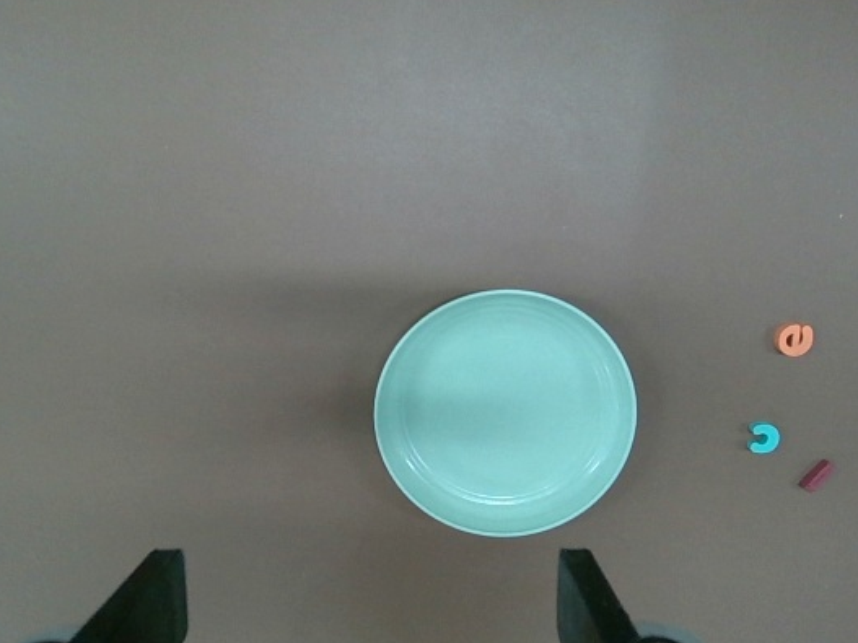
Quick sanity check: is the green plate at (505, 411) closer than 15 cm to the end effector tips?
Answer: no
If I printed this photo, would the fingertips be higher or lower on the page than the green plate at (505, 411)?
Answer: lower
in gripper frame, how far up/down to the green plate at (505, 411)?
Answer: down by 3.5 cm
